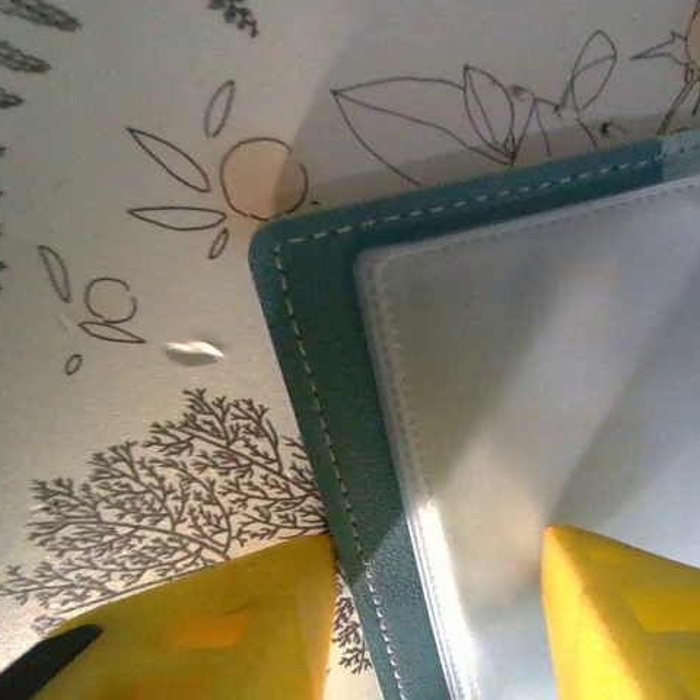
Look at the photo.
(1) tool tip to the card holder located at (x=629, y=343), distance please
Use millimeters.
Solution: roughly 46 mm
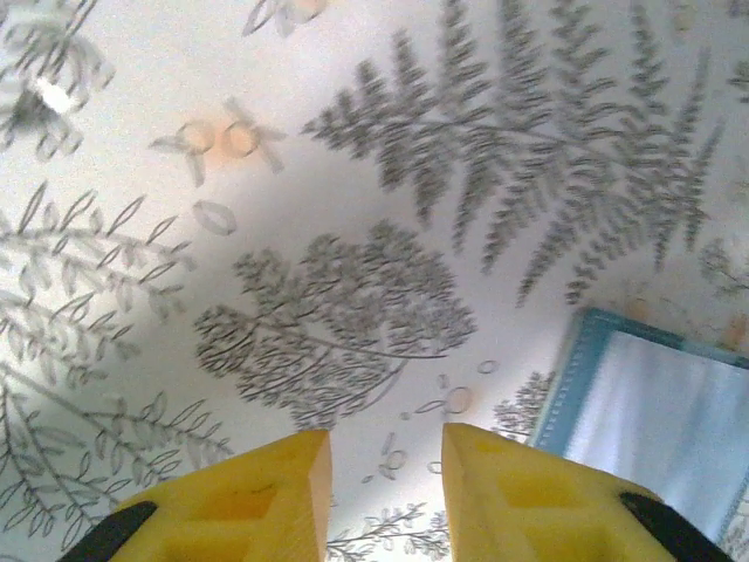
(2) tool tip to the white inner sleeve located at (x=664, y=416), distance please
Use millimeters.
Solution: roughly 133 mm
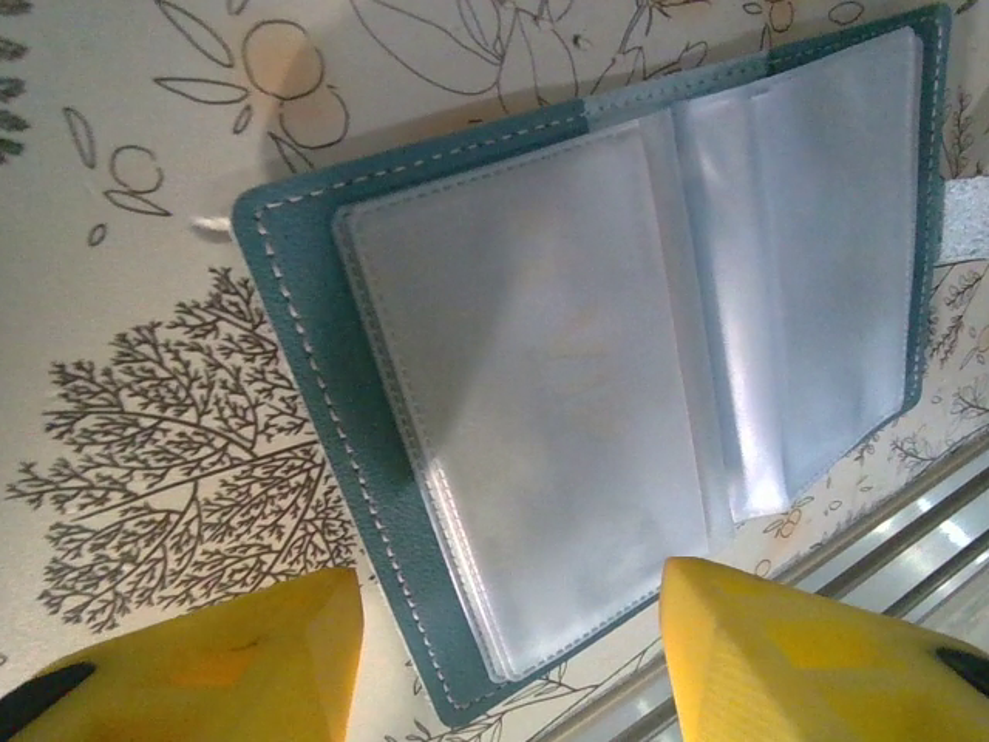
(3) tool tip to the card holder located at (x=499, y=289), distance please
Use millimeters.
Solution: roughly 47 mm
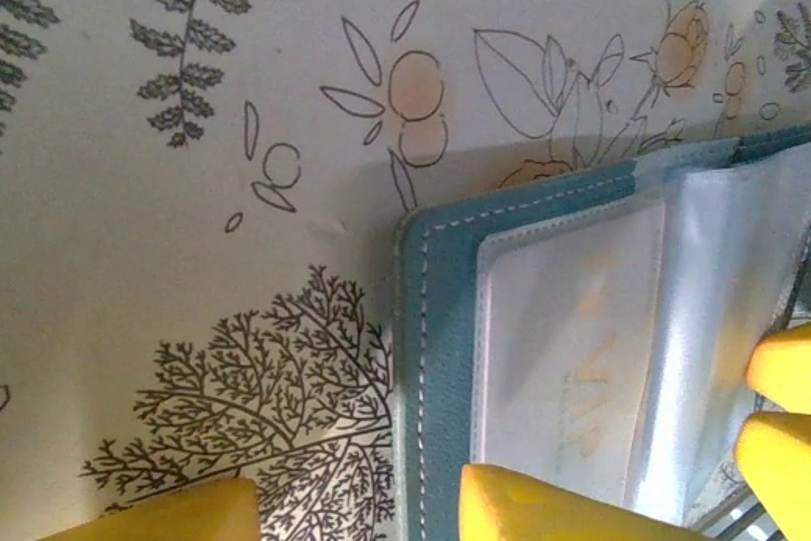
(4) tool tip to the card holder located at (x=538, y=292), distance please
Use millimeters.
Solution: roughly 45 mm
